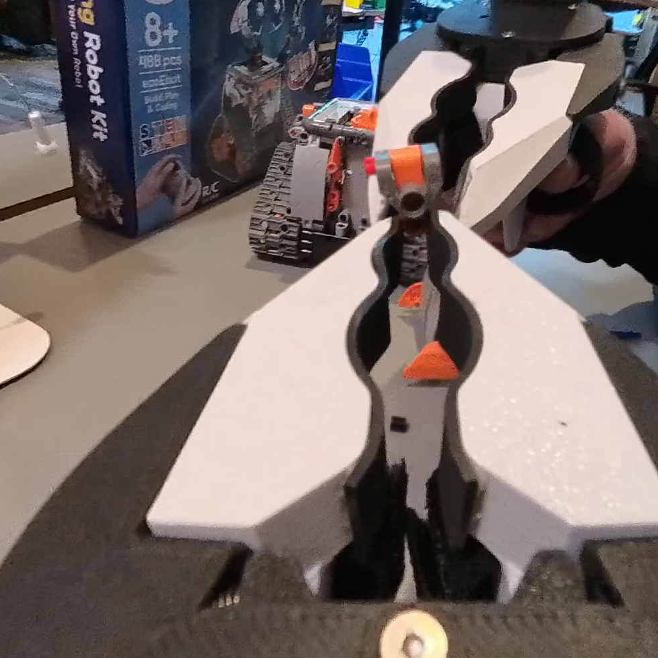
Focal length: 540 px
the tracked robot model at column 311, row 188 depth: 384 mm
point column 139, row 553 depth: 68 mm
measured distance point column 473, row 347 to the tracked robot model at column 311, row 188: 315 mm
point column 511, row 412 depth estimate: 76 mm
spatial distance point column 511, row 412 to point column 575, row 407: 9 mm
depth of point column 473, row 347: 89 mm
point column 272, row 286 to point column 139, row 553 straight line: 343 mm
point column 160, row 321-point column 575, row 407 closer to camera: point column 575, row 407
